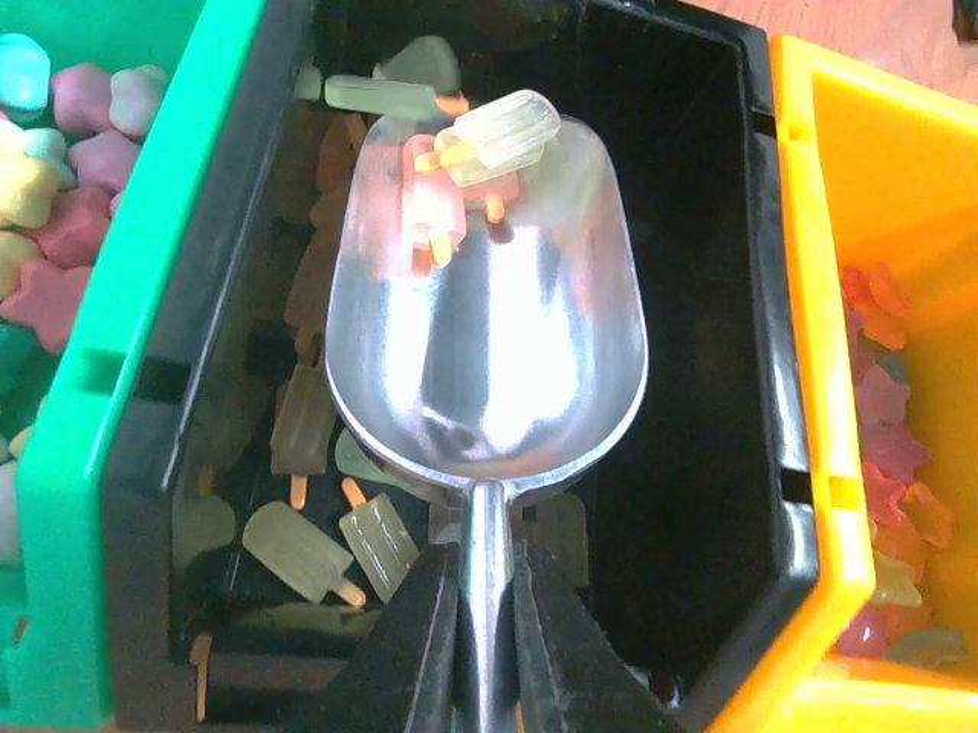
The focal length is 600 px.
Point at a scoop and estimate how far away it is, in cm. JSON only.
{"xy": [474, 377], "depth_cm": 12.1}
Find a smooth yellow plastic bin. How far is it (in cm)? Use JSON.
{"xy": [877, 151], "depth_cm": 18.0}
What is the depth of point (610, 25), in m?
0.151
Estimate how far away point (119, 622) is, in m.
0.099
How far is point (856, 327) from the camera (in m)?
0.220
